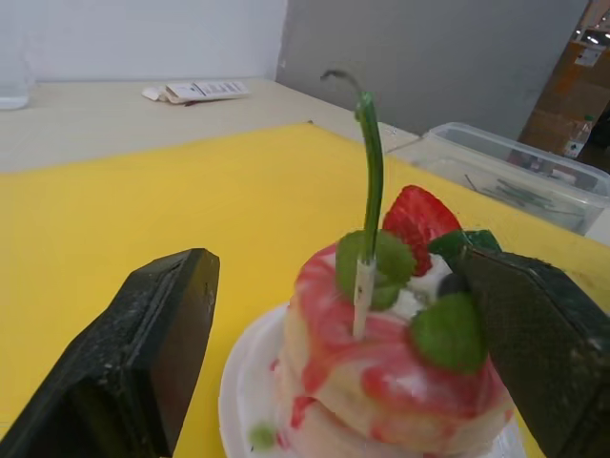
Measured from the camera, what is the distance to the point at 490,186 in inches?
17.65

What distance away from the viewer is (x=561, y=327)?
0.062m

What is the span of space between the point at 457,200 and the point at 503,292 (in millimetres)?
349

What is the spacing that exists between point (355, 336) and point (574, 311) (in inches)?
2.47

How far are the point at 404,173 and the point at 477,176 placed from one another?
95mm

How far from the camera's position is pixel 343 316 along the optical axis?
0.393ft

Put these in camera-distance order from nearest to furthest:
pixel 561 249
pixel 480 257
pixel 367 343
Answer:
1. pixel 480 257
2. pixel 367 343
3. pixel 561 249

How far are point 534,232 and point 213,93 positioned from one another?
0.487 metres

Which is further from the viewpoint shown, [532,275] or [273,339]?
[273,339]

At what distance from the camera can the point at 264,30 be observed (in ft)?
2.580

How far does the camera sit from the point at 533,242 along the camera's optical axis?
356 mm

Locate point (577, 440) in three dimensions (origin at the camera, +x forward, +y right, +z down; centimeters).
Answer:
(6.1, 4.5, 3.6)

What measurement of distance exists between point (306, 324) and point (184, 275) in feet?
0.210

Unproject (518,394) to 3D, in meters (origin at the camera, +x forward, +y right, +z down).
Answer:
(0.075, 0.043, 0.035)

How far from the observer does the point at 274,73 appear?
2.829 feet

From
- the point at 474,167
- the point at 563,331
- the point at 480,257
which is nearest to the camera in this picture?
the point at 563,331

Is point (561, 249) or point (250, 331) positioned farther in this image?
point (561, 249)

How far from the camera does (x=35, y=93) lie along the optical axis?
0.462 meters

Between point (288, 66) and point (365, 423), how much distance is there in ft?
2.769

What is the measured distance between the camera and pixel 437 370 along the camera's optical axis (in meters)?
0.101

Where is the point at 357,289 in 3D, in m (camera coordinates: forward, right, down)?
(0.111, 0.016, 0.019)

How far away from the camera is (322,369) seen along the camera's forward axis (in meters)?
0.118
